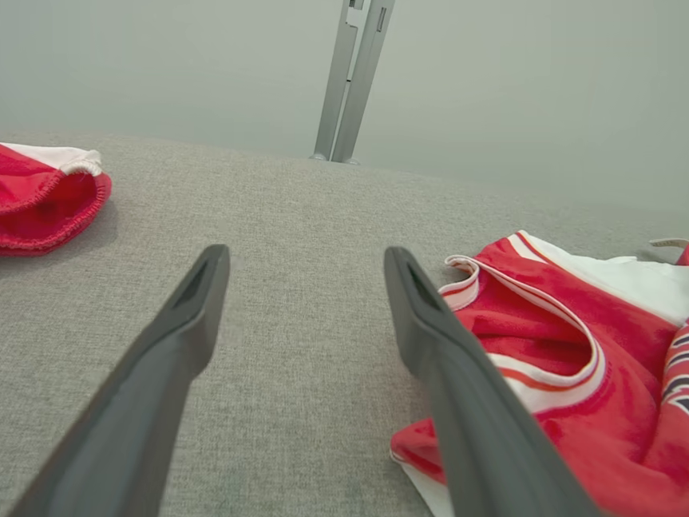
Q1. depth of the point at <640, 350>
a. 42 centimetres
b. 25 centimetres
A1. b.

Q2. Let me know the depth of the point at <664, 391>.
a. 70 centimetres
b. 20 centimetres
c. 37 centimetres
A2. b.

Q3. How far into the scene is the point at <61, 411>, counting from the camera?
a. 44 centimetres
b. 26 centimetres
c. 15 centimetres
A3. c.

Q4. The point at <142, 278> or the point at <270, 73>, farther from camera?
a. the point at <270, 73>
b. the point at <142, 278>
A4. a.

Q5. Please verify whether the lens is less than 40 centimetres from the point at <577, 332>.
a. Yes
b. No
A5. a.

